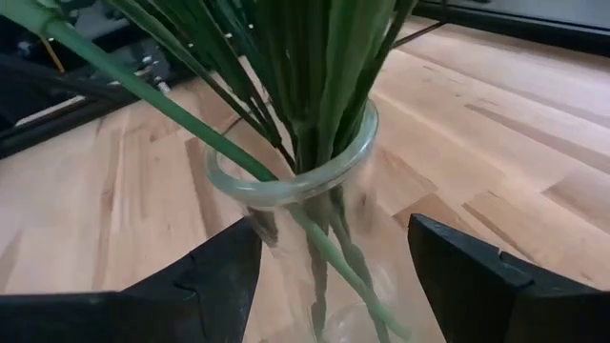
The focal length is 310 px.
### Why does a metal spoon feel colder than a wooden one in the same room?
Metal conducts heat away from your hand faster than wood does.

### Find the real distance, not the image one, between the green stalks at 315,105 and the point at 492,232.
roughly 0.173 m

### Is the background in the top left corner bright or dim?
It is dim, with mostly dark shapes there.

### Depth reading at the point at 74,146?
roughly 0.468 m

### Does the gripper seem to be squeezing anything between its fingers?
It's hard to be sure, but the dark fingers are open on either side of the clear vase and don't look clamped on it.

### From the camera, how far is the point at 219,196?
roughly 0.292 m

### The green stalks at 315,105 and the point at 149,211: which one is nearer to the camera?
the green stalks at 315,105

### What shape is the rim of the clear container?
The rim is round, and it looks like an oval from this angle.

